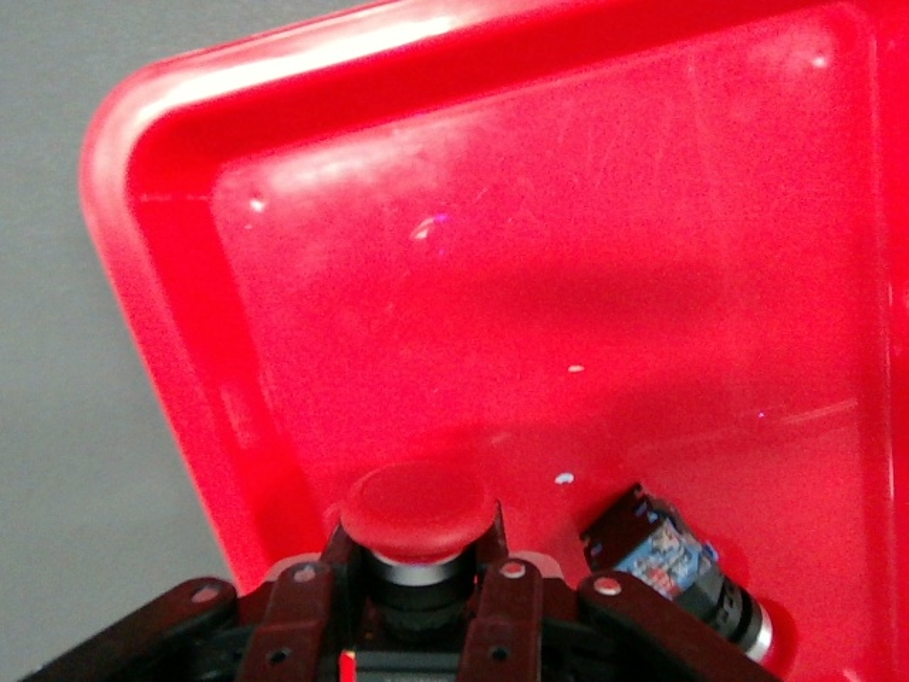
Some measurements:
The red button width?
Close to 3.7 cm.
depth check: the red button vs the red tray, which is farther
The red tray is further.
Tell me the distance between the red button at (415, 512) and the red tray at (537, 245).
About 9.9 cm, straight-line.
